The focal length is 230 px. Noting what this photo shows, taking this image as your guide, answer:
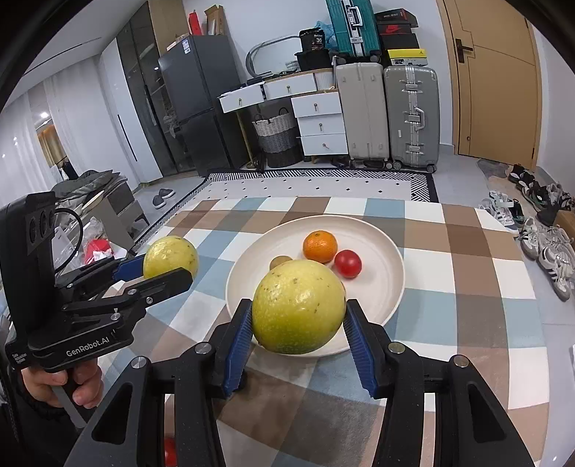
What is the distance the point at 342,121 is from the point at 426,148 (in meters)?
0.593

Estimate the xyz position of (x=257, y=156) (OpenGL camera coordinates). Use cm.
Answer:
(-28.8, 74.1, -206.4)

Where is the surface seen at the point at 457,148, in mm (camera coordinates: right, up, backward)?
(1447, 774, -1453)

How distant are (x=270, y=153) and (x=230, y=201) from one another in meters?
1.434

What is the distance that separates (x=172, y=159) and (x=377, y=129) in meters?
2.295

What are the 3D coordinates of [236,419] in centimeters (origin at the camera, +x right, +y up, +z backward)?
(-4.9, -16.5, -14.8)

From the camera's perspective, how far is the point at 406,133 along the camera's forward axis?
121.1 centimetres

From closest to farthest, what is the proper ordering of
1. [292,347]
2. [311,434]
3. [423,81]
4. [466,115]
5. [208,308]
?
[292,347] → [311,434] → [208,308] → [423,81] → [466,115]

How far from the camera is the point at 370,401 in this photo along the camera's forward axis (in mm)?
139

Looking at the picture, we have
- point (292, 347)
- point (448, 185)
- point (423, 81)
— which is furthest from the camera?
point (448, 185)

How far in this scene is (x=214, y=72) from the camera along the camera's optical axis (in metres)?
1.577

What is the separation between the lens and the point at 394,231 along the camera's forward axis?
11.48 inches

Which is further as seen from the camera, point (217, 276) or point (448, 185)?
point (448, 185)

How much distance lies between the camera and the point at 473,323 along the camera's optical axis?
15.6 cm

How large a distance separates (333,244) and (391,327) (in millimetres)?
115

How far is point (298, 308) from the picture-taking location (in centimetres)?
9.3

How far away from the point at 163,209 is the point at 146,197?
903mm

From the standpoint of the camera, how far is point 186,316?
26.0 centimetres

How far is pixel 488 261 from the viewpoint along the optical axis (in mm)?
202

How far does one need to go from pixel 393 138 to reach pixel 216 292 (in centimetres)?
146.5

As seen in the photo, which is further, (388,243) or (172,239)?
(388,243)

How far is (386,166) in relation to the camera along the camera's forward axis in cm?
141.8

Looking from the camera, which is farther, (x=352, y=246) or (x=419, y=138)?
(x=419, y=138)
